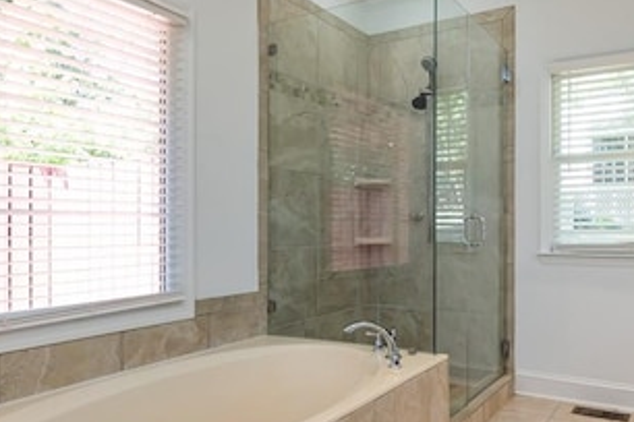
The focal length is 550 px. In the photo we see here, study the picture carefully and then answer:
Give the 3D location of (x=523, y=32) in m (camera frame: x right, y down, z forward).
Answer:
(1.23, -1.05, 3.10)

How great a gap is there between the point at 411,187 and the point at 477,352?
3.28ft

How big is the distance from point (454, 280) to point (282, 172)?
1.09 meters

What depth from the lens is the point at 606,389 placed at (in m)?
2.81

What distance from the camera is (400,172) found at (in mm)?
3065

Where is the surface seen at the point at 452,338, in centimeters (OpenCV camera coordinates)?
(72, 67, 276)

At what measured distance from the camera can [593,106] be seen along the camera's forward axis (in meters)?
2.86

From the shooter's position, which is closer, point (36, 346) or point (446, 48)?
point (36, 346)

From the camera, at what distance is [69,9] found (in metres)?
2.13

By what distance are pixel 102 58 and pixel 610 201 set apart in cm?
254

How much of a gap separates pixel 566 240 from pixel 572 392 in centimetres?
86

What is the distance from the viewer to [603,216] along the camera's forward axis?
9.25 ft

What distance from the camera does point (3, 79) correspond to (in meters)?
1.92

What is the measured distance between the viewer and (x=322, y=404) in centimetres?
242

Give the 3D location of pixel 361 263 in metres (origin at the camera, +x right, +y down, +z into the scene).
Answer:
(0.29, 0.32, 3.20)

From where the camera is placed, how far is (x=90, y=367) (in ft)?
6.96

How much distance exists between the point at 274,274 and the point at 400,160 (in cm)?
95

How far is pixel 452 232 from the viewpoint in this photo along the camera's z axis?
292 cm

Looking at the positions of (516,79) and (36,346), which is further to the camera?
(516,79)

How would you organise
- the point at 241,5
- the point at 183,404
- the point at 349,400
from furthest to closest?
1. the point at 241,5
2. the point at 183,404
3. the point at 349,400

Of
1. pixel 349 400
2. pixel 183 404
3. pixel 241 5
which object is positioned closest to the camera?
pixel 349 400

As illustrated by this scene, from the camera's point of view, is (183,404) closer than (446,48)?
Yes

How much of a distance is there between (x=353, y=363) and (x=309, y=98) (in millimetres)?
1474
